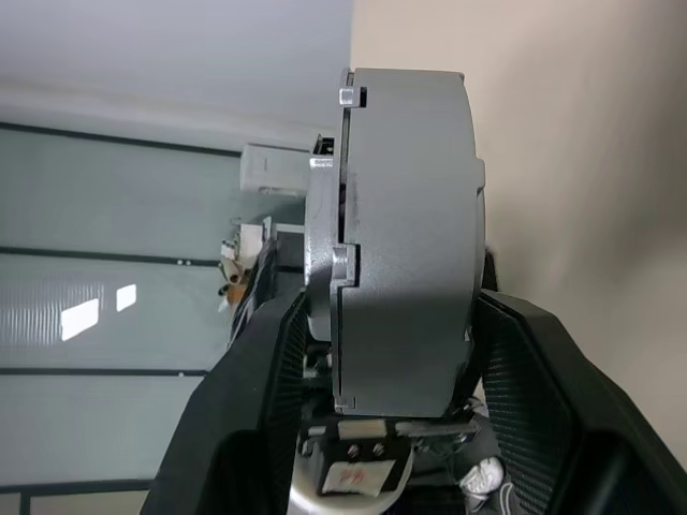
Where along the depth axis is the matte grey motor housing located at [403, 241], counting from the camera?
8.6cm.
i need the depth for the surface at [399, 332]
8.9cm.
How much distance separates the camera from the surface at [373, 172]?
8.9cm.
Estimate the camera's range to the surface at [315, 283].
9.3cm.
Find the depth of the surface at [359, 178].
8.9cm.
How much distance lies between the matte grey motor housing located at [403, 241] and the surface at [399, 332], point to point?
1.9cm.
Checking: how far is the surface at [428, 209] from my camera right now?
8.7cm.
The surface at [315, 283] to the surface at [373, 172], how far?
2.7cm.
